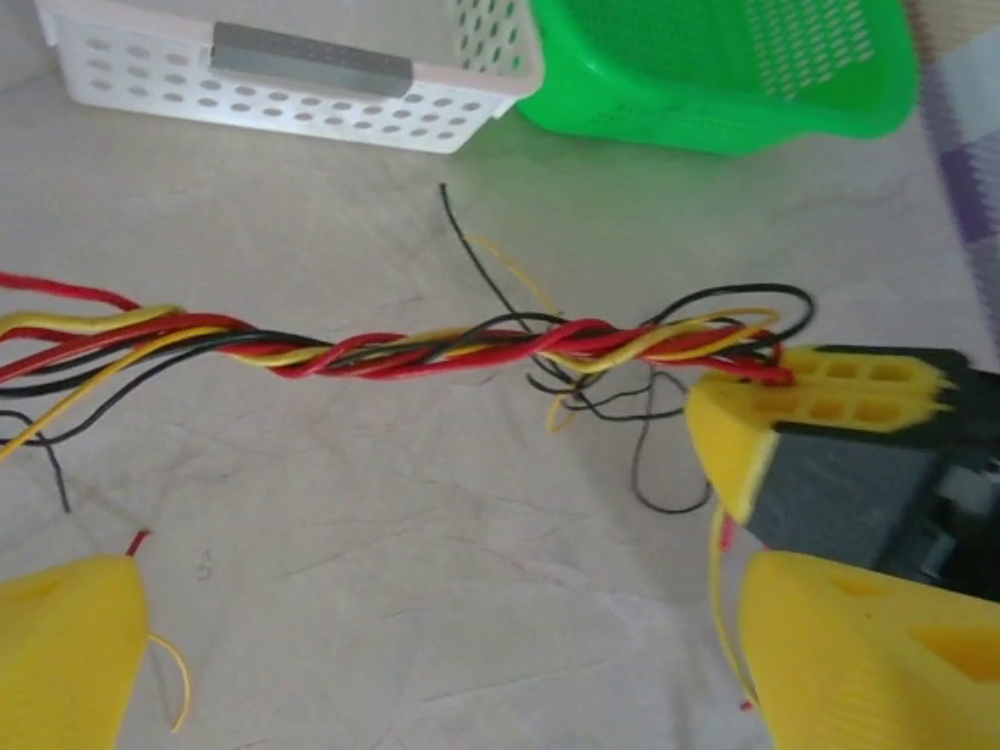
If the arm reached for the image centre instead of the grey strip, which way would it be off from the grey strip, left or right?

Right

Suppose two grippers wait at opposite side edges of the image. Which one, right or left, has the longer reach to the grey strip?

Right

